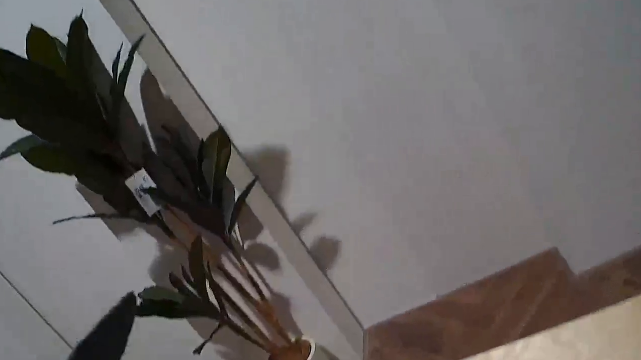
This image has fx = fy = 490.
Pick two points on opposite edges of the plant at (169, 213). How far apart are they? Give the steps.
Real size: about 126.3 cm
Edge pixels: (26, 52), (295, 354)
Apparent size = sqrt((295 - 26)^2 + (354 - 52)^2) = 404 px
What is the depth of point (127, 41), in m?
1.39
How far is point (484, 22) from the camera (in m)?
1.22
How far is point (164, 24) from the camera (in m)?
1.55
